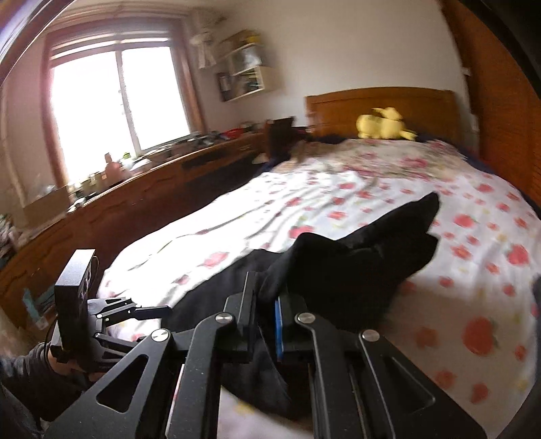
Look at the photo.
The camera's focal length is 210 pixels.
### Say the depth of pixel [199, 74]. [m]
Around 1.643 meters.

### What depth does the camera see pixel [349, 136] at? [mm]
Estimated at 1566 millimeters.

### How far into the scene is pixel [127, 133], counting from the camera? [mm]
Depth: 1323 millimeters.

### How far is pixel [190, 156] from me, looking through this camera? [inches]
Roughly 52.9 inches.

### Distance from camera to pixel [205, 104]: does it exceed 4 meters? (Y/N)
N

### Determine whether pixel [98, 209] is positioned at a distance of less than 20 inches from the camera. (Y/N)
N

